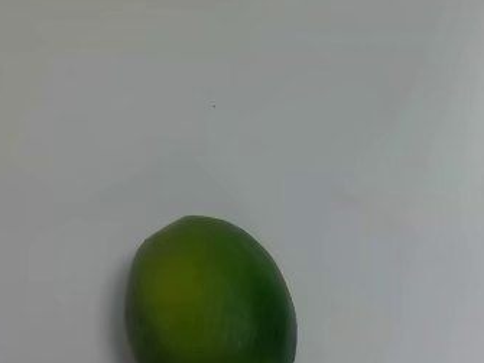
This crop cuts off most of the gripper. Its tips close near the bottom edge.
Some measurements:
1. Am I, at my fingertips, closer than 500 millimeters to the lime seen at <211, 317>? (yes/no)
Yes
